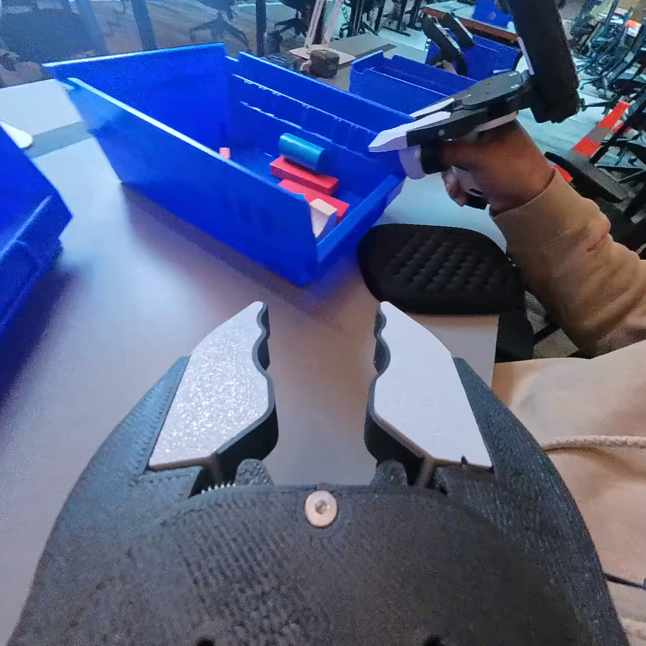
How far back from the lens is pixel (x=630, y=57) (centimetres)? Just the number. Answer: 343.3
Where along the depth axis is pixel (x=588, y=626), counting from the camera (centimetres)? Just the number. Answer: 4.1
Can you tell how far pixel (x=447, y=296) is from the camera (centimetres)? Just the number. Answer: 27.0
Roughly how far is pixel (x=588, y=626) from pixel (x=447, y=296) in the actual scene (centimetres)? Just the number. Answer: 25.5
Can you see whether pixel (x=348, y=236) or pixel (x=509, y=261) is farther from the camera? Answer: pixel (x=509, y=261)
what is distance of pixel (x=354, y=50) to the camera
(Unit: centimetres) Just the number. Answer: 105.6
